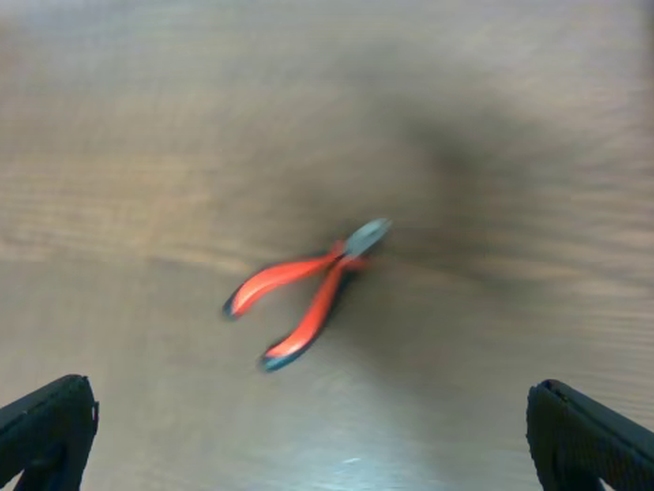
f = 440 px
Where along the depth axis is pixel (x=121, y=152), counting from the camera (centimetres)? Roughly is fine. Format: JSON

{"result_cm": 33}

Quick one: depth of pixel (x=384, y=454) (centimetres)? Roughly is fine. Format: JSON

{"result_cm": 23}

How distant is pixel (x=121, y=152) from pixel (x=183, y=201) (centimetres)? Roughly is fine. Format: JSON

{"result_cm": 7}

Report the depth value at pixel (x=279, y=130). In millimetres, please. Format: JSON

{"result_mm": 311}

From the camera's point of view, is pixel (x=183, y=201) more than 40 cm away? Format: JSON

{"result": false}

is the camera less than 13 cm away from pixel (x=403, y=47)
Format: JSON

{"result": false}

